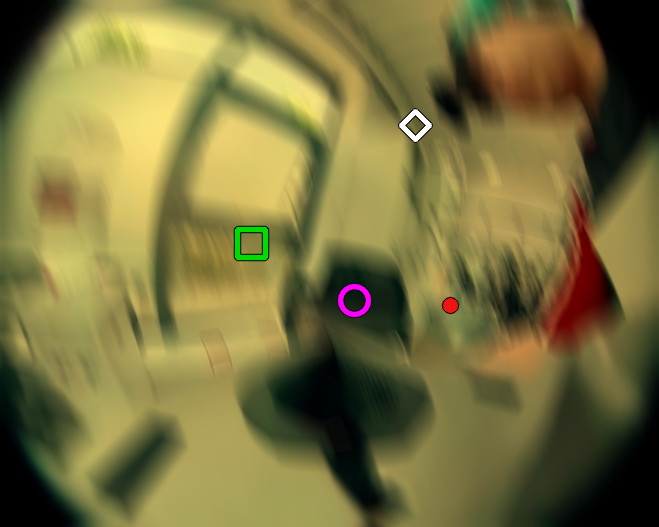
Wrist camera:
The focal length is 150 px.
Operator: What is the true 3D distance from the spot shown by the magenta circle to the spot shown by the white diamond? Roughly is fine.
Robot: About 249 centimeters, straight-line.
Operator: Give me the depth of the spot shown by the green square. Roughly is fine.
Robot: Close to 108 centimeters.
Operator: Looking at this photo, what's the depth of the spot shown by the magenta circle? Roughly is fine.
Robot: 55 centimeters.
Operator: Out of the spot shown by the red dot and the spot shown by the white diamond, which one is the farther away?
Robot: The spot shown by the red dot is the more distant one.
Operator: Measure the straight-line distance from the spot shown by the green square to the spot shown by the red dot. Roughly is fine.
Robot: 438 centimeters or so.
